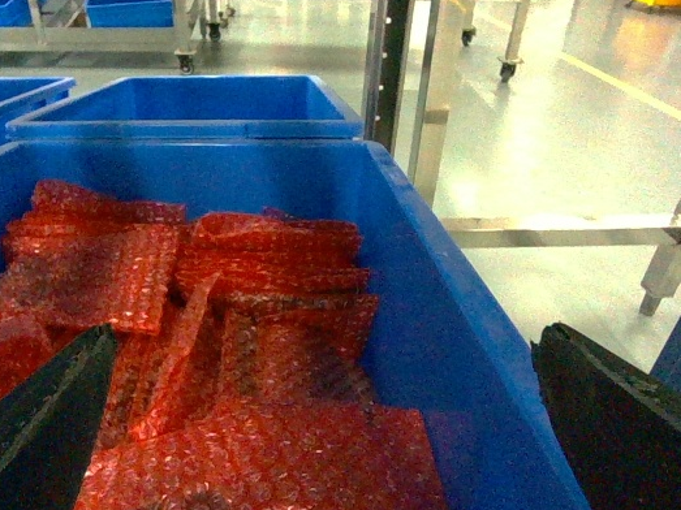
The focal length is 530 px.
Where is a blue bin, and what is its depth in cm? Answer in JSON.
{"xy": [167, 107], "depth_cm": 94.2}
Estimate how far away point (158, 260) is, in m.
0.40
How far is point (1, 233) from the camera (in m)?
0.44
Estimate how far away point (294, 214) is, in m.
0.51
